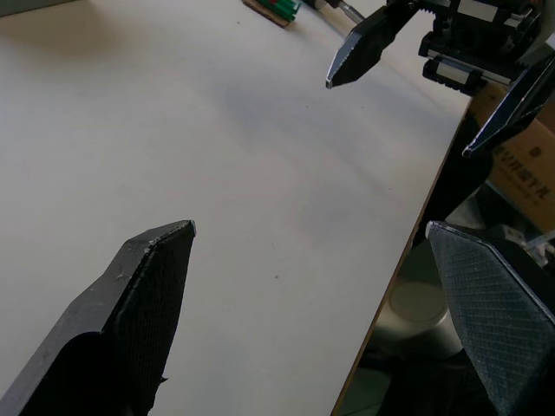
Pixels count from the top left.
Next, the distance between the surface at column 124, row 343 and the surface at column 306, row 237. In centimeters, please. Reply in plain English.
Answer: The segment joining the surface at column 124, row 343 and the surface at column 306, row 237 has a length of 13.2 cm.
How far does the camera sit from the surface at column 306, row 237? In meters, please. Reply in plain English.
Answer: Seen from the camera, the surface at column 306, row 237 lies at a depth of 0.185 m.
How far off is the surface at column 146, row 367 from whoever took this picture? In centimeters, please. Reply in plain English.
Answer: The surface at column 146, row 367 lies at roughly 6.9 cm from the camera.
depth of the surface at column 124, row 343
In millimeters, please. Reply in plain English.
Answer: Relative to the camera, the surface at column 124, row 343 sits at a depth of 60 mm.
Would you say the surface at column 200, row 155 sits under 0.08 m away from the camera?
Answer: No
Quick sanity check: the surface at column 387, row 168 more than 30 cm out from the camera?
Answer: No
